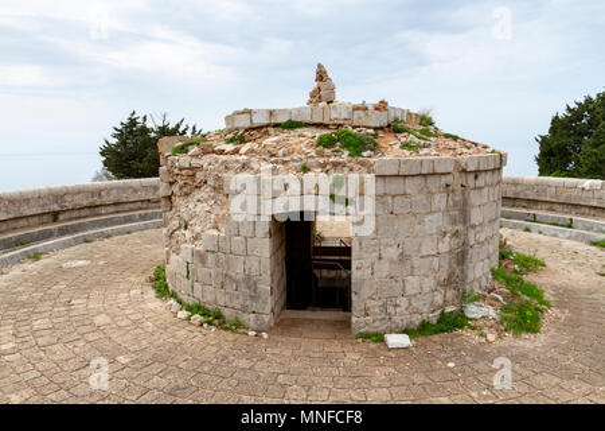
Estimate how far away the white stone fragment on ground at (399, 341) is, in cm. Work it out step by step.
Opposite edges: (384, 341), (411, 341)
True span ≈ 38.6 cm
Apparent span = 411 - 384 = 27 px
Focal length ≈ 390 px
Distance = focal length × true span / apparent span = 390 × 38.6 / 27 = 557.6 cm
